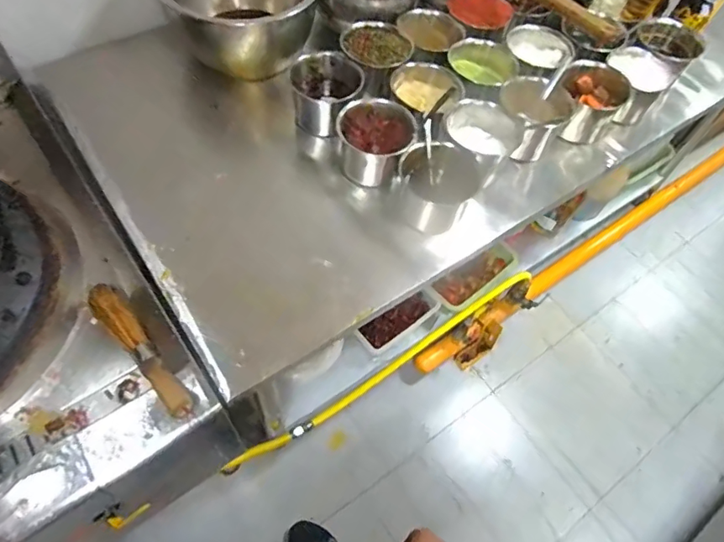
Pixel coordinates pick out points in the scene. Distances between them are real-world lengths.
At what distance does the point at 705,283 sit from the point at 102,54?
1952 millimetres

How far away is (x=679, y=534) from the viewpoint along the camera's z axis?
4.041 feet

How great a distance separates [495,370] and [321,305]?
2.836ft

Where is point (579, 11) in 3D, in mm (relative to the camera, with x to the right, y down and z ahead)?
(371, -445, 857)

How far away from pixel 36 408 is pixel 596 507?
50.68 inches

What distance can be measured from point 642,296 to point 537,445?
0.684m

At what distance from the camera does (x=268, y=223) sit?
832 millimetres

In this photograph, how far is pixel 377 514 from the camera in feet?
4.240

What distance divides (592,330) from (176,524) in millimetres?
1304

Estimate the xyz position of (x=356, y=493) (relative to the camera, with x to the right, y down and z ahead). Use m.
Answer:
(-0.014, 0.579, 1.301)

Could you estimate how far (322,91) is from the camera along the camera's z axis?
0.931 meters

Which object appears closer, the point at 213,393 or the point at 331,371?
the point at 213,393

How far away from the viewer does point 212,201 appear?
813mm

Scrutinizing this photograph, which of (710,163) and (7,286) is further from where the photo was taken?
(710,163)

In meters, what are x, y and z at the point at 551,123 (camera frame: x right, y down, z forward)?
(0.314, -0.245, 0.832)

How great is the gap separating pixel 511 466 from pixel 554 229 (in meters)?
0.698

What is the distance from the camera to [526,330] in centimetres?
148.2

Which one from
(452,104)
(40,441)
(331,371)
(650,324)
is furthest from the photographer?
(650,324)

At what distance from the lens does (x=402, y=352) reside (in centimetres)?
128.8

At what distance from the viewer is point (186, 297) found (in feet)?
2.474

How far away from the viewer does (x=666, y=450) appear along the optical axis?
54.42 inches

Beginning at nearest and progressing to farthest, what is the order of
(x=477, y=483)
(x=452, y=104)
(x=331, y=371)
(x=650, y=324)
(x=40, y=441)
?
1. (x=40, y=441)
2. (x=452, y=104)
3. (x=331, y=371)
4. (x=477, y=483)
5. (x=650, y=324)
